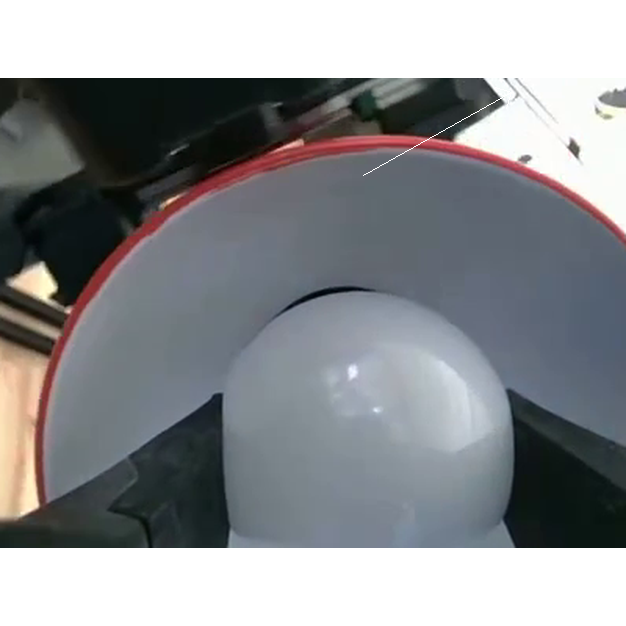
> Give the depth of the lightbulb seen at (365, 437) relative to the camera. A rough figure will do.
Around 8 cm.
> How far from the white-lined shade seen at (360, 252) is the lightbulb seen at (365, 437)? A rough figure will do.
Around 4 cm.
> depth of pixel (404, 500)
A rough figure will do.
Around 8 cm.
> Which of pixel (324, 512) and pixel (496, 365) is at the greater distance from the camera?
Pixel (496, 365).
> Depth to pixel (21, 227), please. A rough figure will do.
Around 12 cm.
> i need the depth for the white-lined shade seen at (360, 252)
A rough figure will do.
Around 10 cm.
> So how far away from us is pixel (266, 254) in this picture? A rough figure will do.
Around 10 cm.
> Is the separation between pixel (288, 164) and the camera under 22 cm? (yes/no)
Yes.
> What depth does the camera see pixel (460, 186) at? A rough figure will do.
Around 9 cm.
